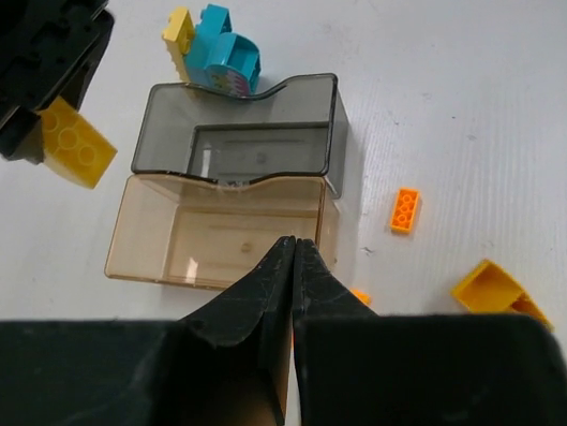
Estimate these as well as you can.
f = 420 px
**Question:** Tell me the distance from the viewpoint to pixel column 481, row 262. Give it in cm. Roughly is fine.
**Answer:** 29cm

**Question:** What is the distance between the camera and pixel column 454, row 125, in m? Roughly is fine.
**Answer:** 0.32m

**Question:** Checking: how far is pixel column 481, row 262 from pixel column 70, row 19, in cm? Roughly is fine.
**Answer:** 28cm

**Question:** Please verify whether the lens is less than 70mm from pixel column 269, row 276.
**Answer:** No

